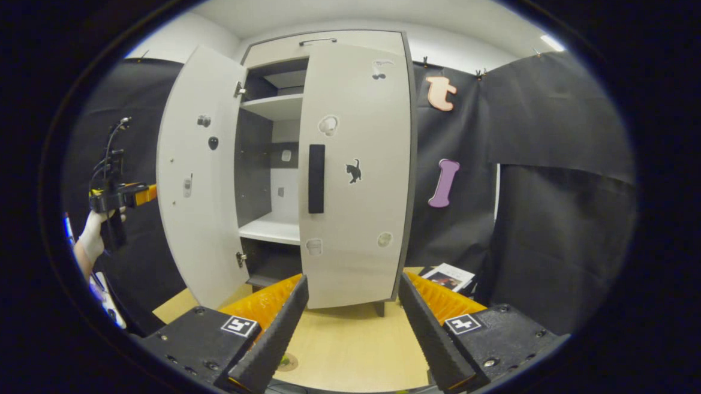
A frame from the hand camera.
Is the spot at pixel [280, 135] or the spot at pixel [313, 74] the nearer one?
spot at pixel [313, 74]
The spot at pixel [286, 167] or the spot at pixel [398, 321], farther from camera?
spot at pixel [286, 167]
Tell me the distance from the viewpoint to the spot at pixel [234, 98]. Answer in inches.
16
